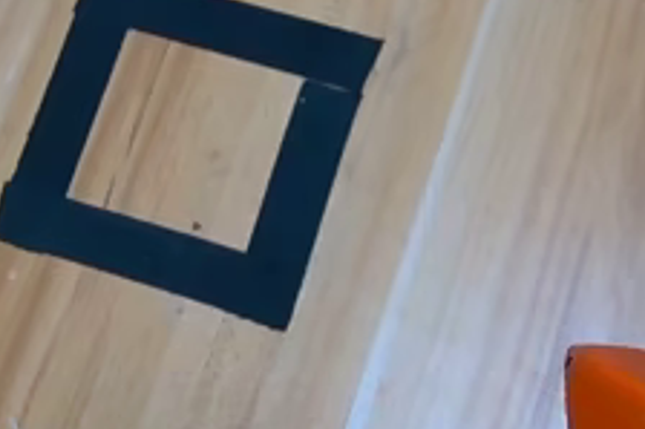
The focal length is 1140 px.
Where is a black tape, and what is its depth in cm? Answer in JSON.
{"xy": [254, 283], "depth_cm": 35.8}
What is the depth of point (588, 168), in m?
0.350
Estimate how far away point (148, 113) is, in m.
0.376
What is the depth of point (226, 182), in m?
0.367
